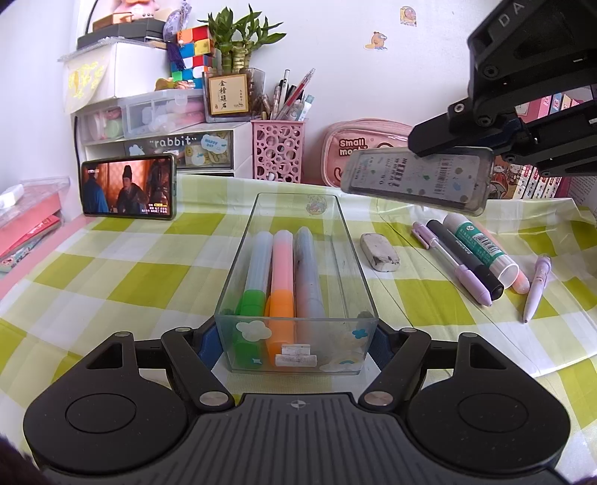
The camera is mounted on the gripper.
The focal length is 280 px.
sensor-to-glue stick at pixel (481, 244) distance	22 cm
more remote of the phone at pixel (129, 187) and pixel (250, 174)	Pixel (250, 174)
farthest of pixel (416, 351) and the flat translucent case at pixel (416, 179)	The flat translucent case at pixel (416, 179)
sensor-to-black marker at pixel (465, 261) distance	22 cm
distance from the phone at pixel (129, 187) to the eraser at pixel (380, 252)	29 cm
